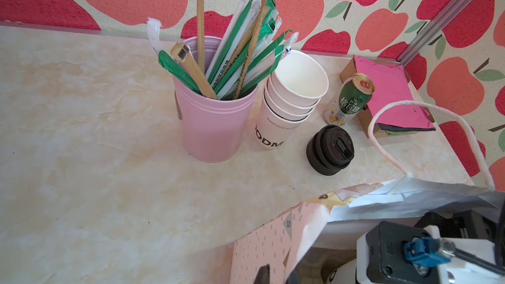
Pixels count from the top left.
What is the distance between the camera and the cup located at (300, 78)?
33.0 centimetres.

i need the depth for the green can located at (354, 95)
41.5 centimetres.

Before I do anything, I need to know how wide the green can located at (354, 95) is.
6.0 centimetres.

